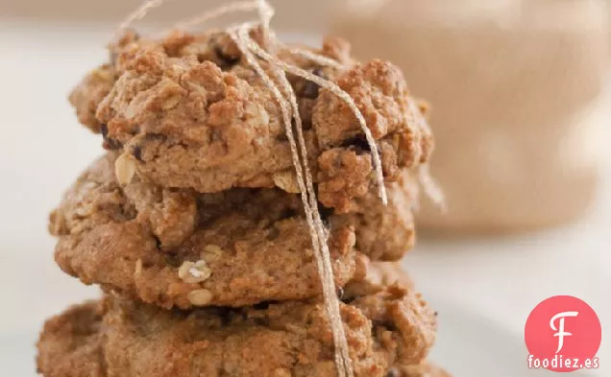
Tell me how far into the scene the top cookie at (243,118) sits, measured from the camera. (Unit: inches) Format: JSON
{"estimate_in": 8.9}
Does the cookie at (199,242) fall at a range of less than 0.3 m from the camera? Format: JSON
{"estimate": true}
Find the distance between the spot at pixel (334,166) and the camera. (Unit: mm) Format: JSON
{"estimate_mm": 228}
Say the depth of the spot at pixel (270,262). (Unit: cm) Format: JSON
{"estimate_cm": 23.2}
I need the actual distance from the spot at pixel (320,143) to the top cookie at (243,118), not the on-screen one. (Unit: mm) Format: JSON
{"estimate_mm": 16}
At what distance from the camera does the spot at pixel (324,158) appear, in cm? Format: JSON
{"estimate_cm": 22.8}
